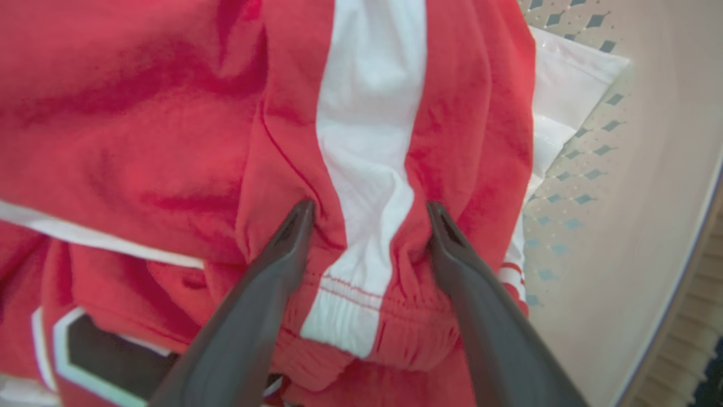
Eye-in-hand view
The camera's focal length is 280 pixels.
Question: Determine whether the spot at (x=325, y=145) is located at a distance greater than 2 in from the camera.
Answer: yes

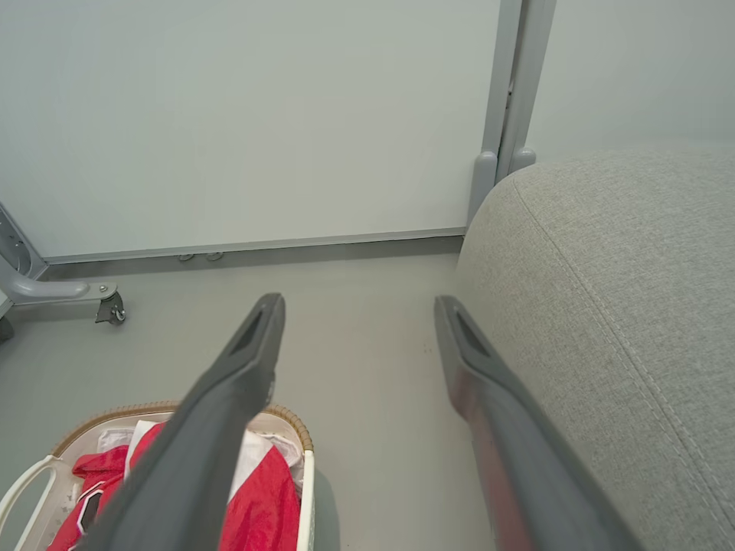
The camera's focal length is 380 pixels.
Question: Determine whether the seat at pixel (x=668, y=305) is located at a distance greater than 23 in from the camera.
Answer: no

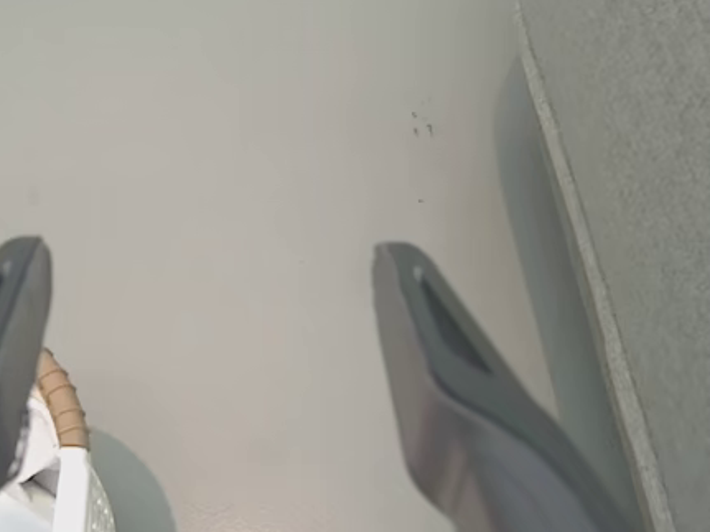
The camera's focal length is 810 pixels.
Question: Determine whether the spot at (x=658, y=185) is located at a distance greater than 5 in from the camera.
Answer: yes

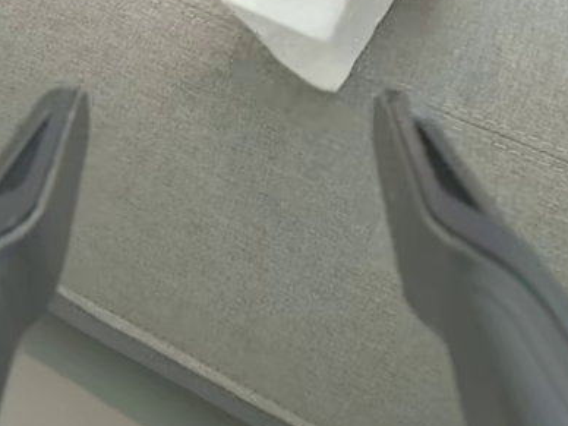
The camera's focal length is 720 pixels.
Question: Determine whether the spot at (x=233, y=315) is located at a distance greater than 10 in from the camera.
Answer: yes

